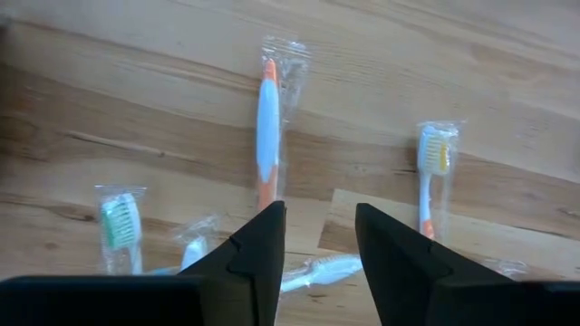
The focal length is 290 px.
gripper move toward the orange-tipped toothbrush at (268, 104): left by 2.5 cm; up by 2.9 cm; forward by 8.5 cm
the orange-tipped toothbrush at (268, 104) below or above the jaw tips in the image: above
